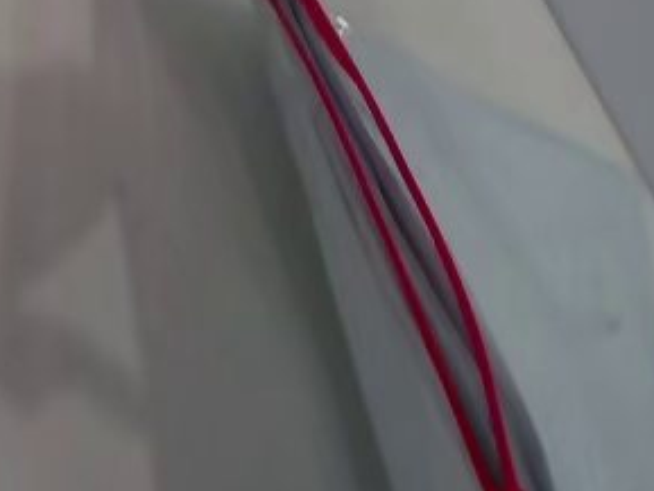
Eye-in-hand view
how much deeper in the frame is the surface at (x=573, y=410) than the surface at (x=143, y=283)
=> 0.068 m
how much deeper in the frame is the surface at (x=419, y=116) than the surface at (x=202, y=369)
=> 0.093 m
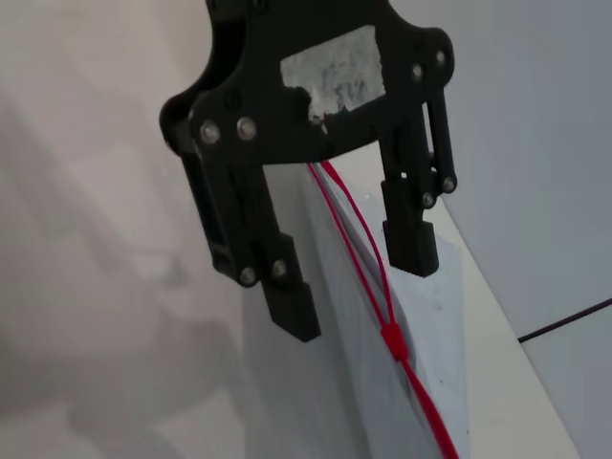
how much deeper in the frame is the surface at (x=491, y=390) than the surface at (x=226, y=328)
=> 0.100 m
